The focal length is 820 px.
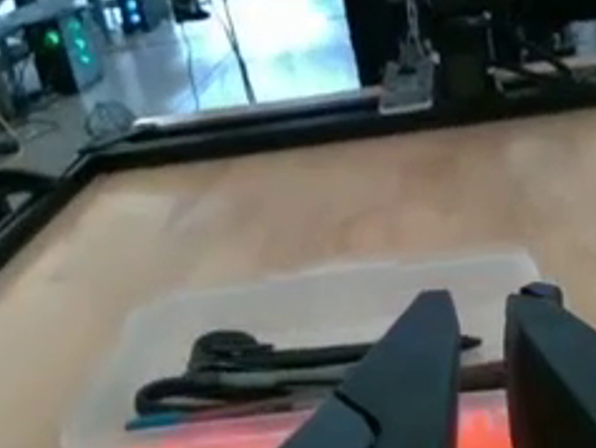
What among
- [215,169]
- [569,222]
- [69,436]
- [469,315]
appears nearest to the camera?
[69,436]

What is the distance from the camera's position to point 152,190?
2.420ft

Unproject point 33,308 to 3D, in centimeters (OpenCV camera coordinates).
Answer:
(-17.3, 5.5, 57.1)

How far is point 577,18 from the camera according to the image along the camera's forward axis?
3.137ft

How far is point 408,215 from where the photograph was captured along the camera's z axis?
587 millimetres

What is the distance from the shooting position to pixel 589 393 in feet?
0.24

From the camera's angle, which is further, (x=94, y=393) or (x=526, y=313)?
(x=94, y=393)

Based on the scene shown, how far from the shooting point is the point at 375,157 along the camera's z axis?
0.71 metres

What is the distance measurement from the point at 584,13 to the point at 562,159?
406mm

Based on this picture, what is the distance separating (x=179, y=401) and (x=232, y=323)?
65 millimetres

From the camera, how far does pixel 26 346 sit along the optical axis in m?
0.53

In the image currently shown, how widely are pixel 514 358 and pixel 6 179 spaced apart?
0.71 m

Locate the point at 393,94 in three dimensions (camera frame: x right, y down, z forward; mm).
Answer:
(95, -127, 789)

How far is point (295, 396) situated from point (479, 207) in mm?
244

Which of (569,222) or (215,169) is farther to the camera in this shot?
(215,169)

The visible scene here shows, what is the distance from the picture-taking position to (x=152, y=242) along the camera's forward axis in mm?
629

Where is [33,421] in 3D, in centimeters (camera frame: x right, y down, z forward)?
(-13.6, 10.2, 45.0)

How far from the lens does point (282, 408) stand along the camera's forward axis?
381 millimetres

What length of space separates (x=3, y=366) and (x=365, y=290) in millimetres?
223

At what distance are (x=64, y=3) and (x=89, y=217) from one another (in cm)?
351.2

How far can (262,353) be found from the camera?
0.42 m

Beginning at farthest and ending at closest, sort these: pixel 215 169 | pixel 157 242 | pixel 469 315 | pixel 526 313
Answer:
pixel 215 169 → pixel 157 242 → pixel 469 315 → pixel 526 313

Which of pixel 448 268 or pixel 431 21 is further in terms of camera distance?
pixel 431 21
